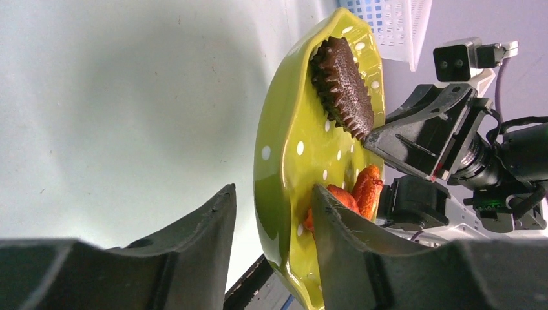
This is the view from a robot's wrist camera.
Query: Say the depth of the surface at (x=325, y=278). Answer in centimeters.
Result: 10.6 centimeters
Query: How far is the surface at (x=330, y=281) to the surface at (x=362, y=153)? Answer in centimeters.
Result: 18.2 centimeters
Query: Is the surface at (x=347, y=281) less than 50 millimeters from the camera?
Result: No
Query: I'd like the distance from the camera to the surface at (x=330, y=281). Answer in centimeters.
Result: 9.5 centimeters
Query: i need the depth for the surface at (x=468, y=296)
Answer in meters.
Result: 0.033 meters
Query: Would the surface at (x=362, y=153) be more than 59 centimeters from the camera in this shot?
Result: No
